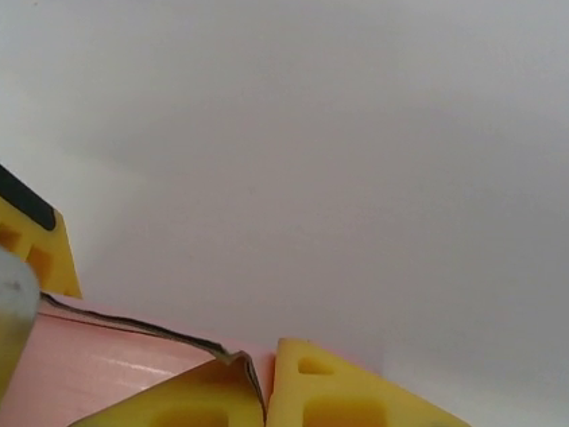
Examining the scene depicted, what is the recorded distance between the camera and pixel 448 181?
21.0 centimetres

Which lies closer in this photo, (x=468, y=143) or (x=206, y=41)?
(x=468, y=143)

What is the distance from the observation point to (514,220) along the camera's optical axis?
7.78 inches

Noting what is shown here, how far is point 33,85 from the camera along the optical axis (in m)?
0.304

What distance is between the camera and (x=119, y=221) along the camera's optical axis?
0.833 ft

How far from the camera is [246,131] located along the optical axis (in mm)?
247

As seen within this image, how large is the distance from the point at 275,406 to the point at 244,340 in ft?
0.484

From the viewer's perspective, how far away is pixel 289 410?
0.071m

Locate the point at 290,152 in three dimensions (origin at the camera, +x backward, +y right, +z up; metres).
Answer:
(-0.235, 0.002, 0.027)

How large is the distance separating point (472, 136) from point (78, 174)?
193mm

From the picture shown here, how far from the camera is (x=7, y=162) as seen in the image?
29.1cm

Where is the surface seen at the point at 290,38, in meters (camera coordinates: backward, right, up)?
(-0.254, 0.003, 0.086)

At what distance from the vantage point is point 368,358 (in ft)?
0.654

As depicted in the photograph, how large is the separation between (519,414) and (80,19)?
302 millimetres

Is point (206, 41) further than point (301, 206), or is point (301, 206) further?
point (206, 41)

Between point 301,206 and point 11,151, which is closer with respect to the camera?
point 301,206

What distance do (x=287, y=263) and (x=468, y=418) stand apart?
0.085 metres
